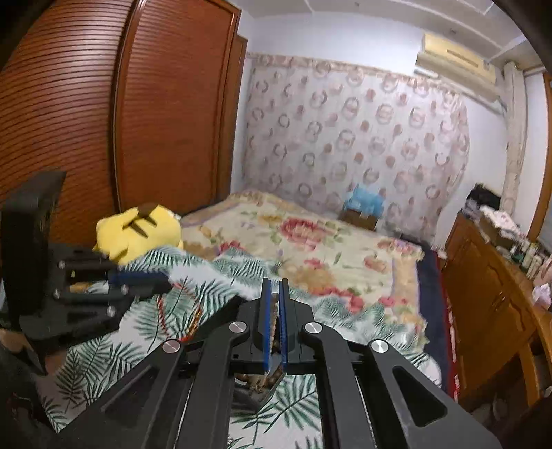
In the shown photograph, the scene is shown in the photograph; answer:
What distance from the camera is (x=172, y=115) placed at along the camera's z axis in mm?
875

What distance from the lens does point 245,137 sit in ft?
7.153

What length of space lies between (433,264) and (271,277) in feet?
3.307

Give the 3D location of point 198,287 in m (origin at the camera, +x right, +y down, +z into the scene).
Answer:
(-0.151, 0.108, 0.392)

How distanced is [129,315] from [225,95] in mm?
1329

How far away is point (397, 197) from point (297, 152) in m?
1.081

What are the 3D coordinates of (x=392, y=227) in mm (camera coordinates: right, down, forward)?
(1162, -60, 1868)

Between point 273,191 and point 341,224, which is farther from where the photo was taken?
point 273,191

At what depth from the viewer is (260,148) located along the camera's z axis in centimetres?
216.7

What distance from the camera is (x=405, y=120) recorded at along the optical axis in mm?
1459

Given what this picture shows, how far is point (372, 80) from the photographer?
142.5cm

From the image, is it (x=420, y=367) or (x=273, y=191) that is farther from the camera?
(x=273, y=191)

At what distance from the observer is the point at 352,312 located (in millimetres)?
697

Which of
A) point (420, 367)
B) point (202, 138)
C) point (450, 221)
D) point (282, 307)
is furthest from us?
point (450, 221)

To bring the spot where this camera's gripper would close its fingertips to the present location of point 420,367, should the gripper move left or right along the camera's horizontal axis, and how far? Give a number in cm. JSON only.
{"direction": "right", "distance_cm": 25.3}

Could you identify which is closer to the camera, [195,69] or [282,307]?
[282,307]

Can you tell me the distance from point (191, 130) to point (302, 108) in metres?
1.252

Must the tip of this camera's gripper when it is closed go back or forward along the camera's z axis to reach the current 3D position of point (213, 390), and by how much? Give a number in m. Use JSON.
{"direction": "back", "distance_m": 0.081}

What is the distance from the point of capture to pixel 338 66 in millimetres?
1488

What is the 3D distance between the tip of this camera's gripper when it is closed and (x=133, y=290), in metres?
0.120

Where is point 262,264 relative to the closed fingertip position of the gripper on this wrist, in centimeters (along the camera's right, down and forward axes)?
(-4.8, 7.9, 64.6)

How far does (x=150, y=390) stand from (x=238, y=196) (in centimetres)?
146.9

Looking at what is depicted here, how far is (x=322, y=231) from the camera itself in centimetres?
125.4

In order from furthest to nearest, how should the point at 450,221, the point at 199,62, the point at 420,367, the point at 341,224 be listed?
the point at 450,221 > the point at 341,224 > the point at 199,62 > the point at 420,367

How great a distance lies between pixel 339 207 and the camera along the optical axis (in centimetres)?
207.4

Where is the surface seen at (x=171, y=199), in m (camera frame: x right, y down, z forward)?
(-0.579, -0.191, 1.087)

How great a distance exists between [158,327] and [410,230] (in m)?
2.137
